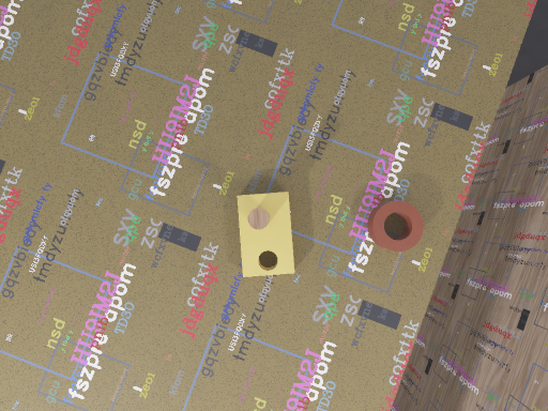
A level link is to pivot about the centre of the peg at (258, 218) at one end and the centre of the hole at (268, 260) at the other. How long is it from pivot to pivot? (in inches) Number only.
1.9

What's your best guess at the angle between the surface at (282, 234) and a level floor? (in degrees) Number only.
0

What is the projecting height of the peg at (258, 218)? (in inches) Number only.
1.6

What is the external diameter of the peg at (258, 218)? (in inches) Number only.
0.9

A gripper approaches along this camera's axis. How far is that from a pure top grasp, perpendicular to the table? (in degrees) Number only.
2

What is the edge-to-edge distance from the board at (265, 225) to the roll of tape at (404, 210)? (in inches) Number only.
3.6

